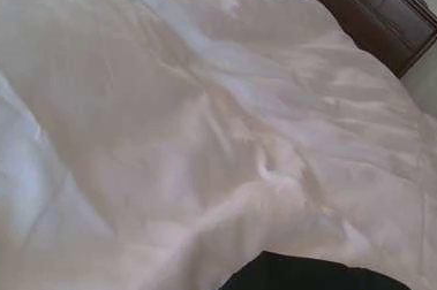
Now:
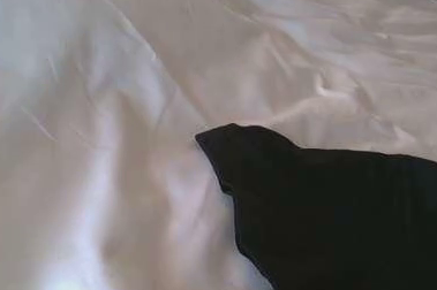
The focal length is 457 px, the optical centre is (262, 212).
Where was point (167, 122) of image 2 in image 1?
[43, 234]
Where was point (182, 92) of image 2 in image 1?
[76, 183]
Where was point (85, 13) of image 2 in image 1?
out of view
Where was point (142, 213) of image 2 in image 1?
out of view
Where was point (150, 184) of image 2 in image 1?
out of view
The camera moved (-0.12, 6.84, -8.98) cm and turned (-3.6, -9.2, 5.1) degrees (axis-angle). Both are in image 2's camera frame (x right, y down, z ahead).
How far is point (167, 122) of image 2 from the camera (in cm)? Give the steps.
In image 1: (43, 234)
Lens distortion: small
With the camera's turn undone = (43, 234) rotated by (3.6, 9.2, -5.1) degrees = (129, 220)
Parallax in y = 220 - 122 = 98 px
Pixels from centre = 220 - 212 = 8 px
Depth = (focal length * move down - pixels from centre * move ahead) / parallax = (457 * 6.84 - 8 * (-8.98)) / 98 = (3125.88 - (-71.84)) / 98 = 3197.72 / 98 = 32.6 cm
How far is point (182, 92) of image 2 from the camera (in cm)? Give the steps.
In image 1: (76, 183)
Lens distortion: small
With the camera's turn undone = (76, 183) rotated by (3.6, 9.2, -5.1) degrees = (153, 169)
Parallax in y = 169 - 92 = 77 px
Pixels from centre = 169 - 212 = -43 px
Depth = (focal length * move down - pixels from centre * move ahead) / parallax = (457 * 6.84 - (-43) * (-8.98)) / 77 = (3125.88 - 386.14) / 77 = 2739.74 / 77 = 35.6 cm
